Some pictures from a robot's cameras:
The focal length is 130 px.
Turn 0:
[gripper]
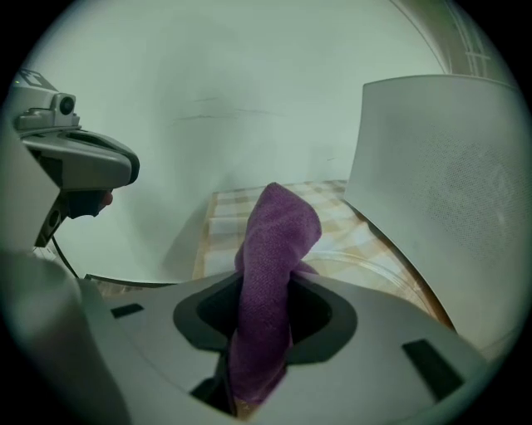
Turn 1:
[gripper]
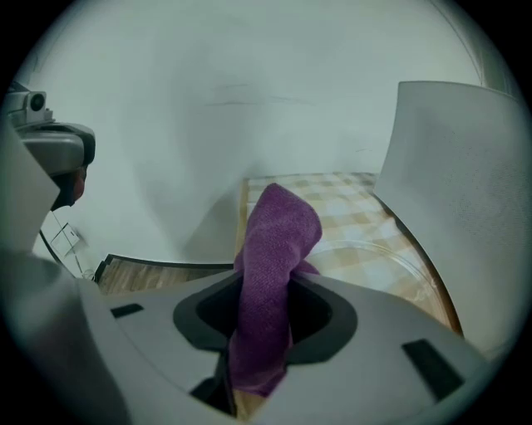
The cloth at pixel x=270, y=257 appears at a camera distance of 87 millimeters.
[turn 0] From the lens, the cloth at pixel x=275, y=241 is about 93 millimeters away.
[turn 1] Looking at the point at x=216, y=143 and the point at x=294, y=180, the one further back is the point at x=216, y=143.
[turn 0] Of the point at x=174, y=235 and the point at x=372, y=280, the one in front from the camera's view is the point at x=372, y=280.
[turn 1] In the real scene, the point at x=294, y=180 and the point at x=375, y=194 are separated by 203 millimeters, point to point.
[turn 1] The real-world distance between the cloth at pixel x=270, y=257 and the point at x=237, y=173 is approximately 425 millimeters.
